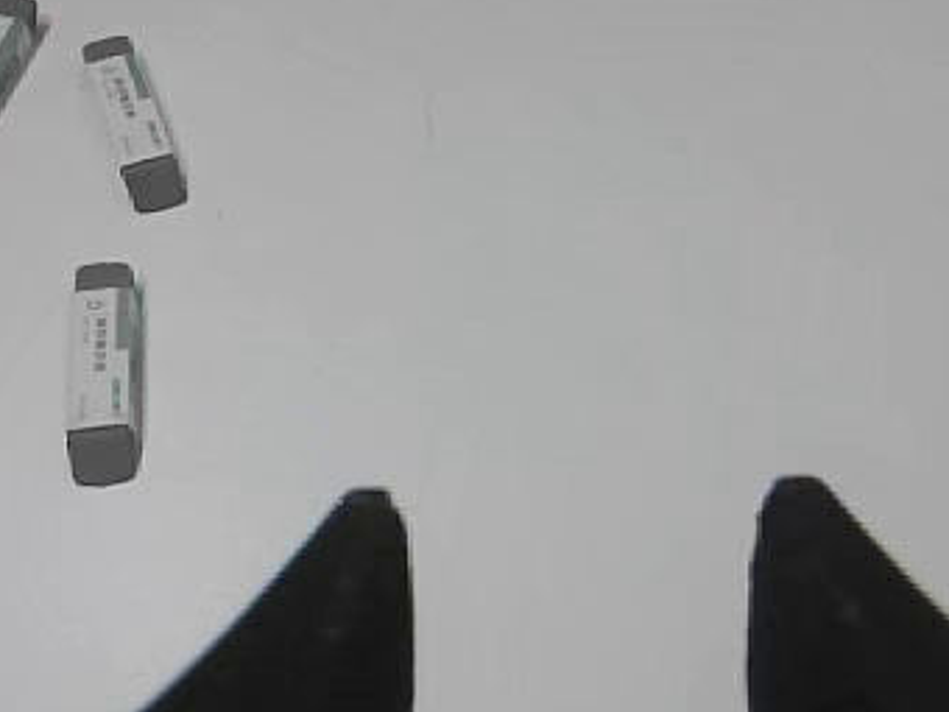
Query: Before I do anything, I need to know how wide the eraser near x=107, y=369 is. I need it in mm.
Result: 18 mm
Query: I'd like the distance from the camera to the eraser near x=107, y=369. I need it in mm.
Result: 354 mm
